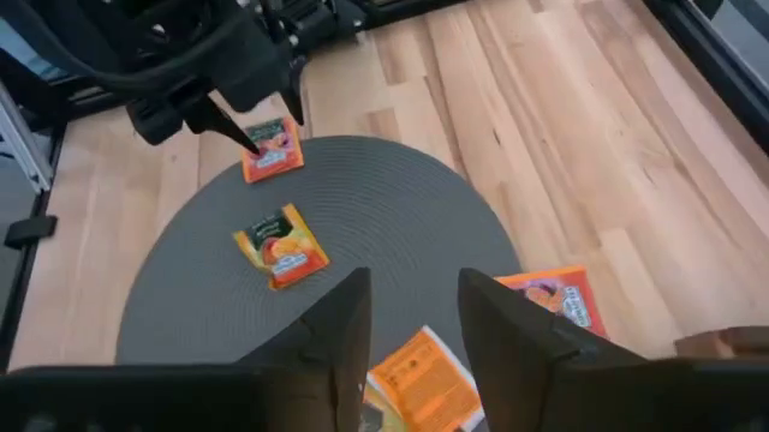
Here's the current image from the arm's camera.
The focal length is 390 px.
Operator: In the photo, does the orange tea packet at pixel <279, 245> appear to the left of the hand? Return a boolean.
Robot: true
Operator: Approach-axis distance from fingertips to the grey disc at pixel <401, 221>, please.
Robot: Approximately 24.2 centimetres.
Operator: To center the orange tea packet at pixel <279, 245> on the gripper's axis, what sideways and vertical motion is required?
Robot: 10.6 centimetres left, 9.7 centimetres down.
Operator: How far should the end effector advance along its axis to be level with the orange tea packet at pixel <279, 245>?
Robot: Approximately 23.7 centimetres.
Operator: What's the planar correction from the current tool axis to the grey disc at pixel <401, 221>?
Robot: 0.9 centimetres right, 7.4 centimetres down.
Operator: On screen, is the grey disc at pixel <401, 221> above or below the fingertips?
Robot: Above.
